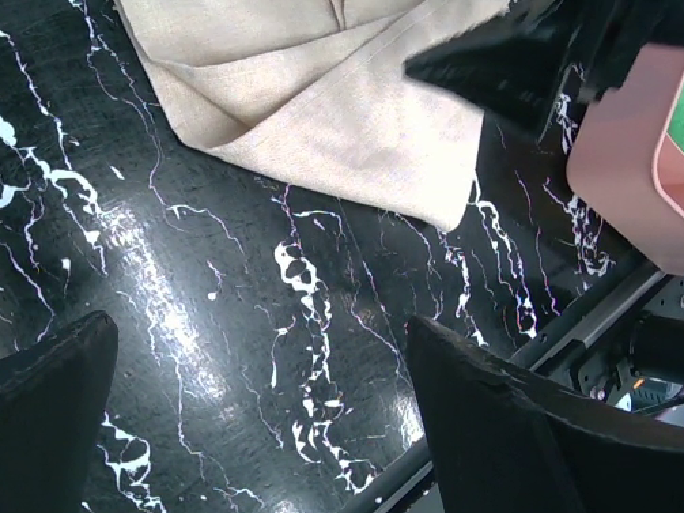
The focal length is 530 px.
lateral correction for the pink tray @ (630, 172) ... Right.
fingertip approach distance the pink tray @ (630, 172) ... 10 inches.
